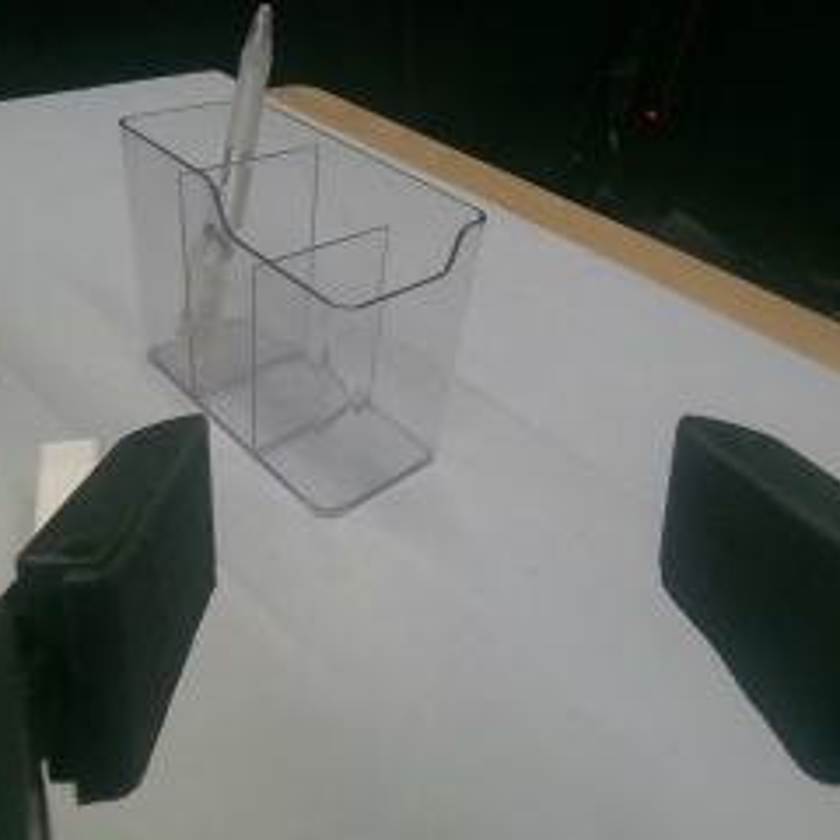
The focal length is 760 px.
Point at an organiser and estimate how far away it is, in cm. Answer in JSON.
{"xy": [334, 376], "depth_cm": 22.9}
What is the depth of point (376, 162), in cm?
26.5
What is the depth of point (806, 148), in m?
1.732
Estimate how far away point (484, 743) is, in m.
0.209
